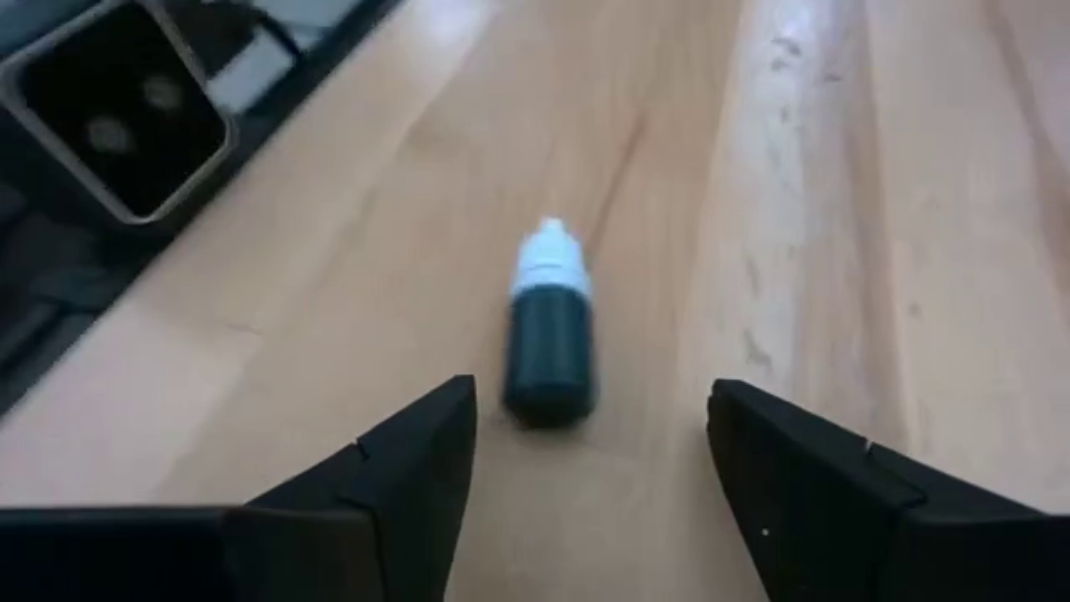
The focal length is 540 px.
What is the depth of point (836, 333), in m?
0.116
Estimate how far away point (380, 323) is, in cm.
12.5
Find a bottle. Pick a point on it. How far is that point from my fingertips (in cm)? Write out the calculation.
Where the fingertips would meet: pixel (590, 396), depth: about 10.9 cm
Bottle: pixel (547, 395), depth: about 10.0 cm
Ahead = object depth - fingertip depth = 10.0 - 10.9 = -0.9 cm
Right of the fingertips: about -0.9 cm
Down from the fingertips: about -0.2 cm
Straight-line distance = sqrt(ahead^2 + right^2 + down^2) = sqrt((-0.9)^2 + (-0.9)^2 + (-0.2)^2) = 1.3 cm
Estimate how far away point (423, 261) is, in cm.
13.5
